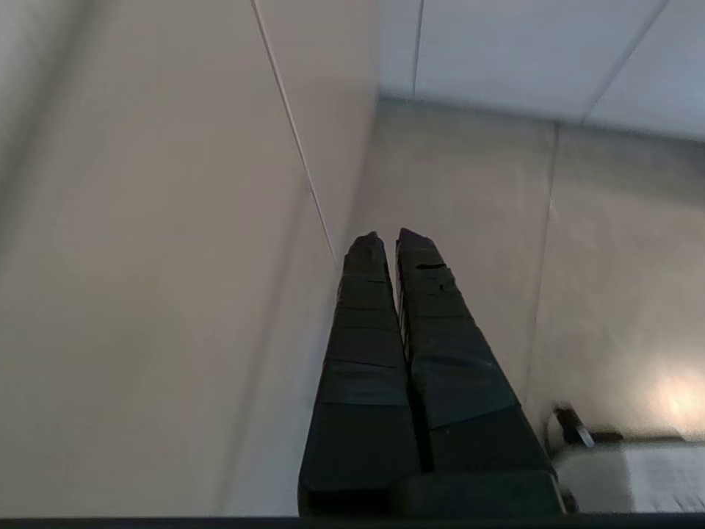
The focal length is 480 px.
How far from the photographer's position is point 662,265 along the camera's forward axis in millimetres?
901

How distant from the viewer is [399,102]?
0.99m

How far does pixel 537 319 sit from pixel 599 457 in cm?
32.4

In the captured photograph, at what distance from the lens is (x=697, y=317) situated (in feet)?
2.88

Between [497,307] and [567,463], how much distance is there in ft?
1.10

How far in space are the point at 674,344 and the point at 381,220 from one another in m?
0.58

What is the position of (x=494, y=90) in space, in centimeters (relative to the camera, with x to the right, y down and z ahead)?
(25.2, -31.1, 85.9)

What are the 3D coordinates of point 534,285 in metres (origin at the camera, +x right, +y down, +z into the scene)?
(0.339, 0.039, 0.898)

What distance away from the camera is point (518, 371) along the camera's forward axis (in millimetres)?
864

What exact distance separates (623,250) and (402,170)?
44.7 centimetres

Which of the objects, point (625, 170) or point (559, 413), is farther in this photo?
point (625, 170)

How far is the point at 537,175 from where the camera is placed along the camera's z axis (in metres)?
0.95

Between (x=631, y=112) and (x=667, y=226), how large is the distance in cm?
23.7

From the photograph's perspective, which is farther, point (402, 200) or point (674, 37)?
point (402, 200)

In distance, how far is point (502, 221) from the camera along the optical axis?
0.93 meters

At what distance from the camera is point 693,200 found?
3.046ft

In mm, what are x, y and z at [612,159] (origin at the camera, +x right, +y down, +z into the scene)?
(513, -207, 951)

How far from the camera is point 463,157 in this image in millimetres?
960

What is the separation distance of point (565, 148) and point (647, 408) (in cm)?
50.7

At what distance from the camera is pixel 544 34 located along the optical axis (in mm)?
724
